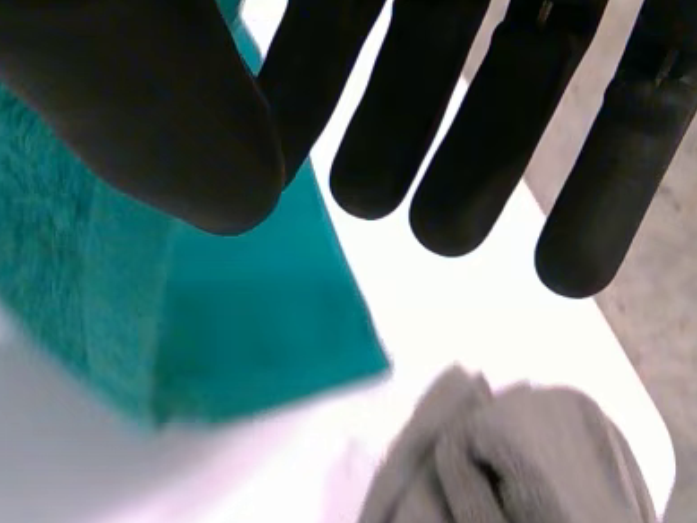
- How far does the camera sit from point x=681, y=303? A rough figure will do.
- 644 millimetres or so.
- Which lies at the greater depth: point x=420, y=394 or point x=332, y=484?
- Point x=420, y=394 is deeper.
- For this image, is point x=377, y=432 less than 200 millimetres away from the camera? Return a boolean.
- False
